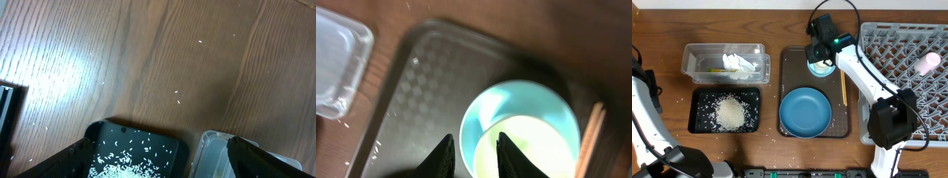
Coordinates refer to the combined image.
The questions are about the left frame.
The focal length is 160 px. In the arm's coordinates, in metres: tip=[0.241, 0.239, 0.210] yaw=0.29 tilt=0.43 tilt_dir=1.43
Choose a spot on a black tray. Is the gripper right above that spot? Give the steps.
Black tray: at (133, 148)
Going straight down, the gripper lands at: (137, 99)
Offset right in the picture ≈ -0.008 m
Offset up in the picture ≈ -0.096 m
Picture right, in the arm's axes = (cos(yaw), sin(yaw)) = (cos(0.29), sin(0.29)) = (0.958, 0.286)
Picture up, in the arm's axes = (-sin(yaw), cos(yaw)) = (-0.286, 0.958)
Move = offset right * picture right + offset up * picture up = -0.008 * (0.958, 0.286) + (-0.096) * (-0.286, 0.958) = (0.020, -0.094) m
New position = tip + move = (0.241, 0.239) + (0.020, -0.094) = (0.261, 0.145) m
Length of the move = sqrt(0.020^2 + (-0.094)^2) = 0.096 m
Lined up (within 0.02 m)? 0.096 >= 0.02, so no
